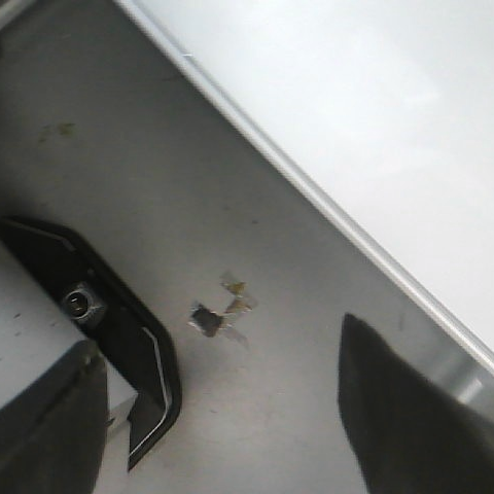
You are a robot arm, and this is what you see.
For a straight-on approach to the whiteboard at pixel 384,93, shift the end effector 10.5 cm right and 4.1 cm up.
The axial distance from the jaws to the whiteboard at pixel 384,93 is 24.9 cm.
